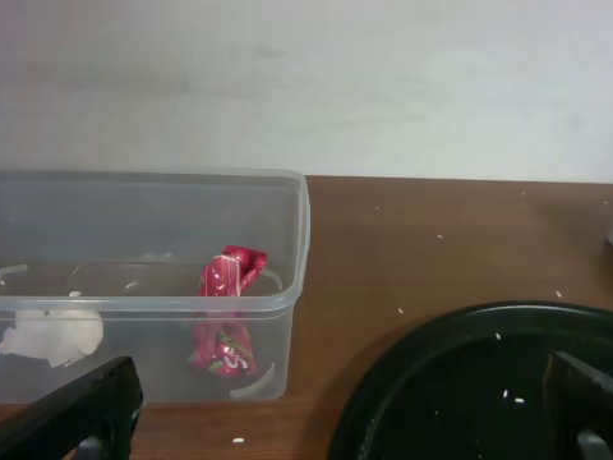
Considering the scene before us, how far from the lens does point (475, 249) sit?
1.488 ft

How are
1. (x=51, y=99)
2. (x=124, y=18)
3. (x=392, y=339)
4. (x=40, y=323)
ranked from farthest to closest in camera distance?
(x=51, y=99) → (x=124, y=18) → (x=392, y=339) → (x=40, y=323)

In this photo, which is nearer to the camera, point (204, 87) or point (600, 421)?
point (600, 421)

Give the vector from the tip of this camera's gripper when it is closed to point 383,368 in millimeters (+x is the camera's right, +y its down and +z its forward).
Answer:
(47, 65, 196)

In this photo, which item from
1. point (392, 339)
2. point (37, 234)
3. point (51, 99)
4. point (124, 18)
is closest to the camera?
point (392, 339)

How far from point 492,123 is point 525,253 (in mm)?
231

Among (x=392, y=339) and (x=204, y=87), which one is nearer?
(x=392, y=339)

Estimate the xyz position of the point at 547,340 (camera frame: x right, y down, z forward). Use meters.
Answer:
(0.199, 0.092, 0.325)

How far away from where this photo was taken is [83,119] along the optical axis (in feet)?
1.941

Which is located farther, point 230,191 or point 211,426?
point 230,191

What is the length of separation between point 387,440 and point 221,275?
0.172m

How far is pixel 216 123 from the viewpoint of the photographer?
593 millimetres

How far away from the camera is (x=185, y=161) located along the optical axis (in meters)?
0.622

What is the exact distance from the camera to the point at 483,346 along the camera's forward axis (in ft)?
1.052

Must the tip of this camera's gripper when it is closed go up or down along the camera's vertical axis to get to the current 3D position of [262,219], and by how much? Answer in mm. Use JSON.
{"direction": "up", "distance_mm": 44}

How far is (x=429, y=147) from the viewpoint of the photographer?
1.987 ft

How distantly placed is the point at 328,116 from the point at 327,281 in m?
0.280

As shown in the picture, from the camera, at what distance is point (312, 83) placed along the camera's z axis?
0.564m

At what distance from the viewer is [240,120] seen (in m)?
0.590

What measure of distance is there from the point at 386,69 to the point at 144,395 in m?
0.474

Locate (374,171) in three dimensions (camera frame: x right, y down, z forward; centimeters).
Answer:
(10.5, -8.9, 62.7)

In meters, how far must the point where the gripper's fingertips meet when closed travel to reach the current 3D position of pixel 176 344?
0.173

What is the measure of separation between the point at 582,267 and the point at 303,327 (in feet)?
1.036

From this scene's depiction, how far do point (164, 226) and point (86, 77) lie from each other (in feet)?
0.960

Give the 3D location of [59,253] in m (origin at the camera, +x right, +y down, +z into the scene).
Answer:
(-0.237, 0.023, 0.420)

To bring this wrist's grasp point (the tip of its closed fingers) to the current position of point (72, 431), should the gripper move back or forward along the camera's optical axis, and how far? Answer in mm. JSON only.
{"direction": "back", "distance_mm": 19}

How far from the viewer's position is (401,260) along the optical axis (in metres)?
0.435
